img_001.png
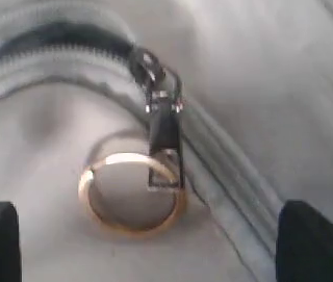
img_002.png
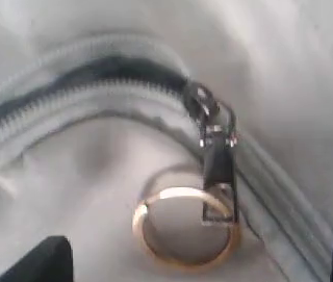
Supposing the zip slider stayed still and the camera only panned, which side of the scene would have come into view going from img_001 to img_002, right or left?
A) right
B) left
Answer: B) left
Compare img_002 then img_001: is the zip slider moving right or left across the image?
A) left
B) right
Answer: A) left
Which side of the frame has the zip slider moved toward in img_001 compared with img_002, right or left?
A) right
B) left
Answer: B) left
